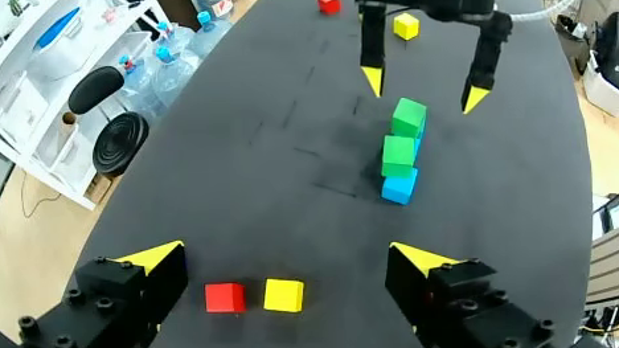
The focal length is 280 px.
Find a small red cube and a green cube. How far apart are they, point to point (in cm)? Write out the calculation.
Small red cube: at (226, 297), depth ≈ 23.8 cm
Green cube: at (397, 158), depth ≈ 24.4 cm
Offset in the image plane ≈ 21.1 cm
Depth offset = 24.4 - 23.8 = 0.6 cm
Straight-line distance = sqrt(offset in the image plane^2 + depth offset^2) = sqrt(21.1^2 + 0.6^2) = 21.1 cm
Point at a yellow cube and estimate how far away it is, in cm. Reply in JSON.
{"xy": [282, 297], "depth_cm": 22.8}
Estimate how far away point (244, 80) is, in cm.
43.9
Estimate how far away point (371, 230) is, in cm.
27.1
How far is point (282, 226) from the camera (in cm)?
29.6
